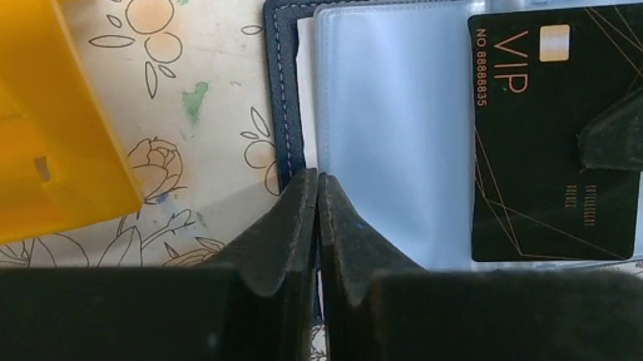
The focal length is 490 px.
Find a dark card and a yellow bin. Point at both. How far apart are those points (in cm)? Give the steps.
Dark card: at (550, 68), depth ≈ 15.3 cm
Yellow bin: at (29, 162), depth ≈ 9.1 cm
Gap in the image plane ≈ 12.9 cm
Depth gap = 15.3 − 9.1 = 6.2 cm
Distance = √(gap in the image plane² + depth gap²) = √(12.9² + 6.2²) = 14.3 cm
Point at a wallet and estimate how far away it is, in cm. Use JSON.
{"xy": [395, 112], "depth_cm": 15.4}
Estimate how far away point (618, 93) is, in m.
0.15
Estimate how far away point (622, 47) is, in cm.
15.0
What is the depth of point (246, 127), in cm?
14.6
